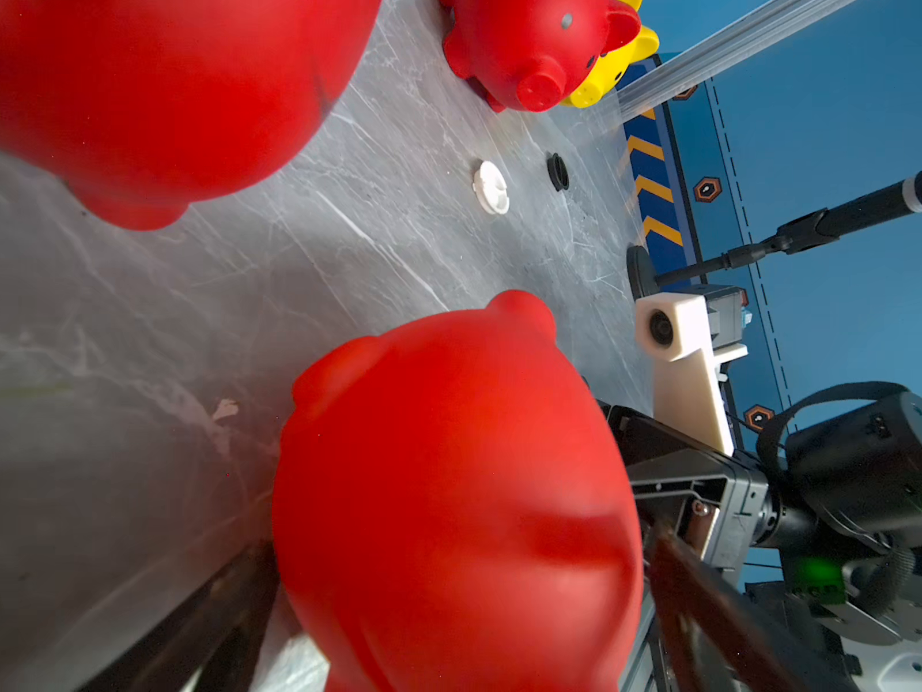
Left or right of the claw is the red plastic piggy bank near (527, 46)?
right
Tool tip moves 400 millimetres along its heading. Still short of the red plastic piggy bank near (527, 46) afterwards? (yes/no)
No.
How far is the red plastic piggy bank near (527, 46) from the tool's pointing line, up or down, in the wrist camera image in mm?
up by 131
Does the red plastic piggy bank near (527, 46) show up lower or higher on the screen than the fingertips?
Higher.
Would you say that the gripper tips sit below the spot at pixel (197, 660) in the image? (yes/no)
No.
